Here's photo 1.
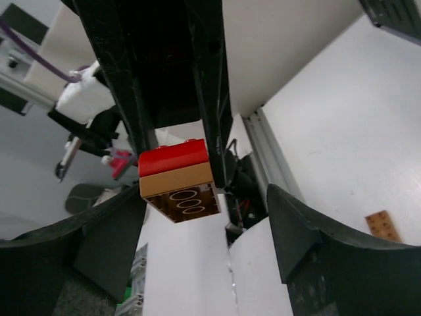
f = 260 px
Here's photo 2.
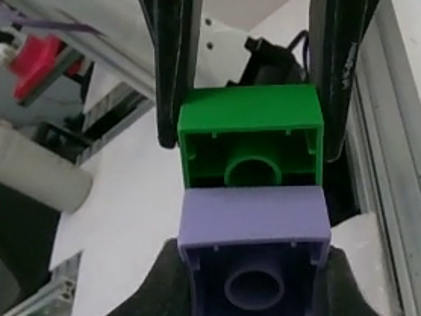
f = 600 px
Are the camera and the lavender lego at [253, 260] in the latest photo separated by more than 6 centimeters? yes
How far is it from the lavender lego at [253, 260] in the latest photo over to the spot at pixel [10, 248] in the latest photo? 177.0 centimeters
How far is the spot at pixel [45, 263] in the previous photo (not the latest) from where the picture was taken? 6.3 centimeters
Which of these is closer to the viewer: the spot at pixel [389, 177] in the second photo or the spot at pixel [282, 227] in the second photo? the spot at pixel [282, 227] in the second photo
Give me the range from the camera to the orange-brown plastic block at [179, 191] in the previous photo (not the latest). 11.5 centimeters
